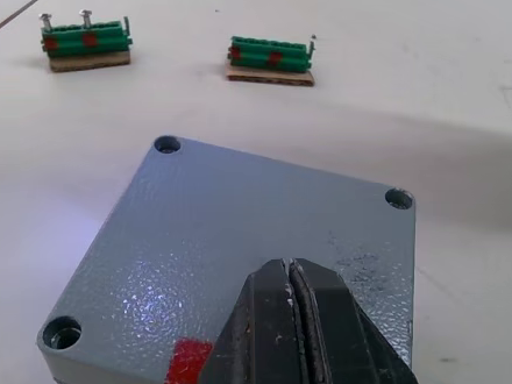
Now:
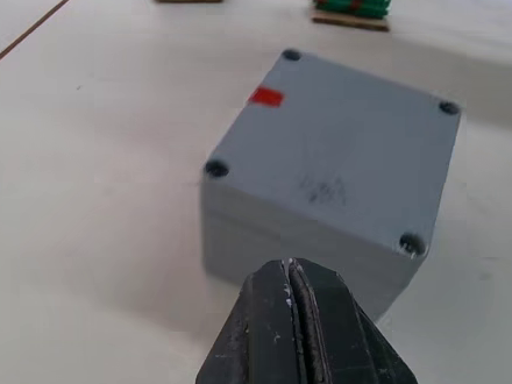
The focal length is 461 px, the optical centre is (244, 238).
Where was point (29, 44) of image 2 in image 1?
out of view
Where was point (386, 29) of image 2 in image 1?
[312, 84]
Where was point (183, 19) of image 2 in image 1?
[81, 88]
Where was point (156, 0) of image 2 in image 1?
[52, 70]
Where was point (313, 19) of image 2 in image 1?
[229, 76]
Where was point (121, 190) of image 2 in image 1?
out of view
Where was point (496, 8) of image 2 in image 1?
[426, 51]
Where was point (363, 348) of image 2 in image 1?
on the gripper
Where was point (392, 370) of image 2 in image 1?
on the gripper
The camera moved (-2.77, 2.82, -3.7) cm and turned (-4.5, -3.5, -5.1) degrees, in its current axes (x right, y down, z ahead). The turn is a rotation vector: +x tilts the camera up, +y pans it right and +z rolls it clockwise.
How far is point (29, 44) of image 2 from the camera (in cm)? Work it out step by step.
Match in image 1: out of view, so can't triangulate
Depth ≈ 26.0 cm
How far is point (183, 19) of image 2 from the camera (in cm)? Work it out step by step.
Match in image 1: (81, 88)
Lens distortion: small
Corrected for the turn = (81, 88) rotated by (4.5, 3.5, 5.1) degrees = (123, 37)
Disparity in x = 123 - 183 = -60 px
Pixels from centre = 123 - 244 = -121 px
Depth = (focal length · move right - pixels from centre · move ahead) / disparity = (461 · (-2.77) - (-121) · (-3.7)) / (-60) = (-1276.97 - 447.7) / (-60) = -1724.67 / (-60) = 28.7 cm
